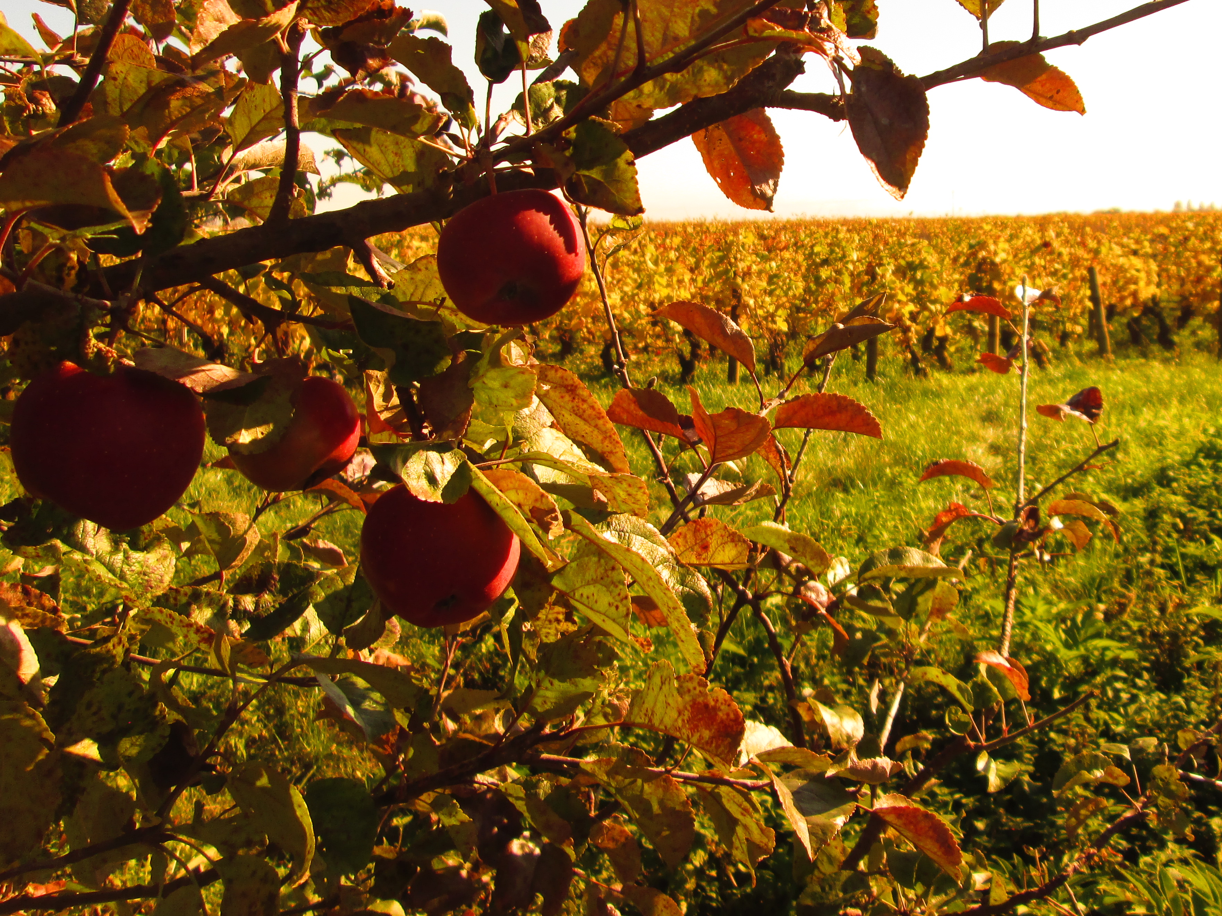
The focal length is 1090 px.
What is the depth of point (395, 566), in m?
0.45
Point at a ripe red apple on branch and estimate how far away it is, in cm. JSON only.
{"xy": [108, 443], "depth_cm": 41.6}
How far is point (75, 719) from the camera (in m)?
0.49
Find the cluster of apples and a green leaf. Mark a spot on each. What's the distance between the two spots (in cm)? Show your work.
Cluster of apples: pixel (400, 534), depth ≈ 44.8 cm
Green leaf: pixel (648, 585), depth ≈ 43.8 cm
Offset in the image plane ≈ 10.4 cm
Depth offset = 44.8 - 43.8 = 1.0 cm
Straight-line distance = √(offset in the image plane² + depth offset²) = √(10.4² + 1.0²) = 10.4 cm
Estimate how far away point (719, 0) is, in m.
0.41
